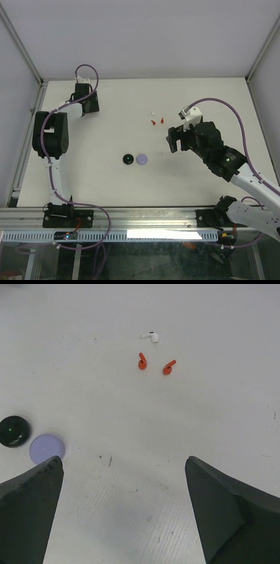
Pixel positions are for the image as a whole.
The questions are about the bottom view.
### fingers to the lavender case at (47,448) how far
22.4 cm

